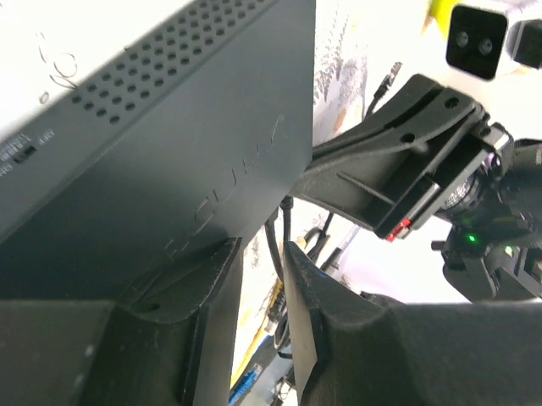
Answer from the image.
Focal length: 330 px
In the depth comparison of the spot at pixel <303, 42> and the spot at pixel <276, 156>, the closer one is the spot at pixel <303, 42>.
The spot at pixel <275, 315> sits 34.1 centimeters from the camera.
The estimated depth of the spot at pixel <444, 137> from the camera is 20.1 centimeters.
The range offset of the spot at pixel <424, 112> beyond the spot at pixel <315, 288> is 11.4 centimeters.
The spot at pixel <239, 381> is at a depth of 40.1 centimeters.
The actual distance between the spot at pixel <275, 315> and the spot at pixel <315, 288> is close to 26.8 centimeters.
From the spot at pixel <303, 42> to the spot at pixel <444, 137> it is 12.6 centimeters.
